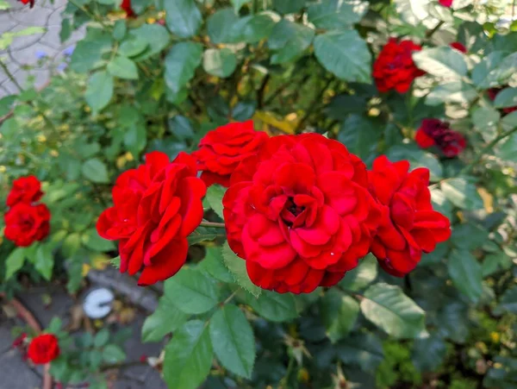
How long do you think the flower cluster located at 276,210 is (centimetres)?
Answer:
14.1
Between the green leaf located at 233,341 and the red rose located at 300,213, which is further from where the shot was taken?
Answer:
green leaf
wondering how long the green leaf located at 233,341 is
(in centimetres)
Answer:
4.0
